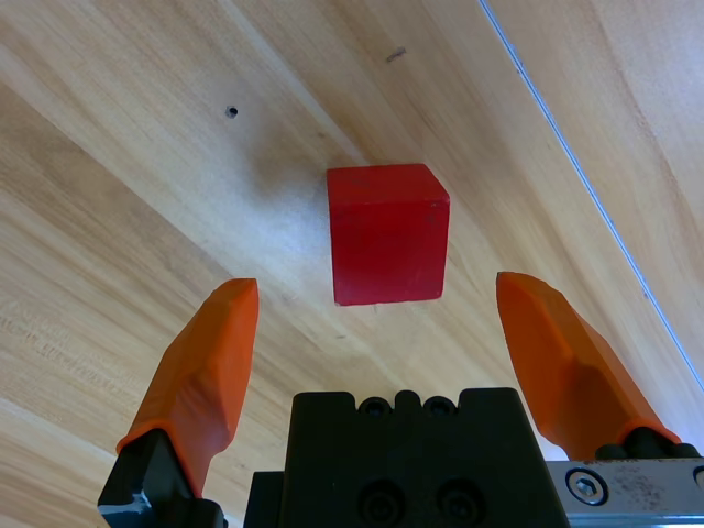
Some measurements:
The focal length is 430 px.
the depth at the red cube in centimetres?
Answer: 14.4 cm.
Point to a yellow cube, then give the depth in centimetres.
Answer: Not found.
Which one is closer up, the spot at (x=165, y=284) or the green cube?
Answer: Green cube not visible.
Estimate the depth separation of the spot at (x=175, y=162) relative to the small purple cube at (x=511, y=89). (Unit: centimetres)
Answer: Small purple cube not found.
